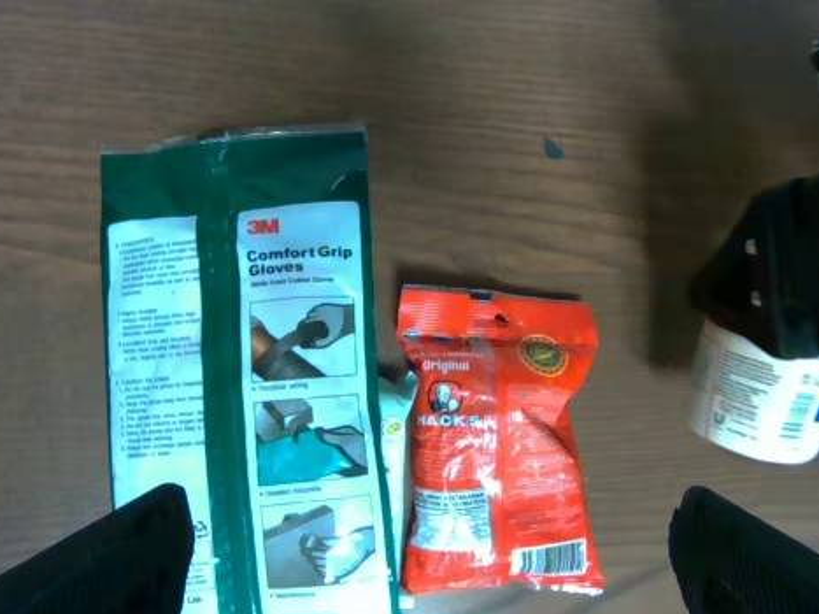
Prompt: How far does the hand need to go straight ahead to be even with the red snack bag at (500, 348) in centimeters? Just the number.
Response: 19.3

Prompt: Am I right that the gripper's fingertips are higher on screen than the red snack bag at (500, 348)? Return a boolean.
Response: false

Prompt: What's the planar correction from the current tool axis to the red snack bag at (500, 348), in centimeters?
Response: right: 3.8, down: 7.5

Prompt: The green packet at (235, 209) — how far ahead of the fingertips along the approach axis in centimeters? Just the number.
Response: 20.6

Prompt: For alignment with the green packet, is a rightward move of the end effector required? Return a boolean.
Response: false

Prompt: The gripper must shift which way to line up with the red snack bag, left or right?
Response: right

